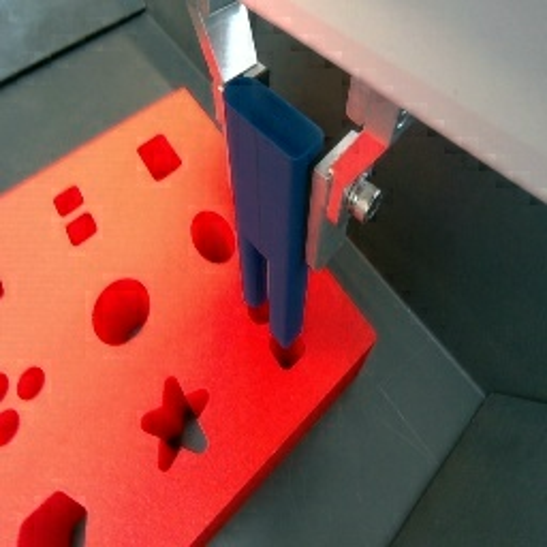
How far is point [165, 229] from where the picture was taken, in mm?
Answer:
approx. 232 millimeters
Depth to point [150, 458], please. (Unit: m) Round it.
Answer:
approx. 0.17 meters
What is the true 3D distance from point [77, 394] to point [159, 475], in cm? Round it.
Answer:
approx. 6 centimeters
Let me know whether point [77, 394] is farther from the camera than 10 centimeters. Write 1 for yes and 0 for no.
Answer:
1
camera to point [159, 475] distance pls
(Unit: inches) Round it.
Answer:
approx. 7 inches
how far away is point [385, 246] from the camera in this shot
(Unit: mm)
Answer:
approx. 263 millimeters
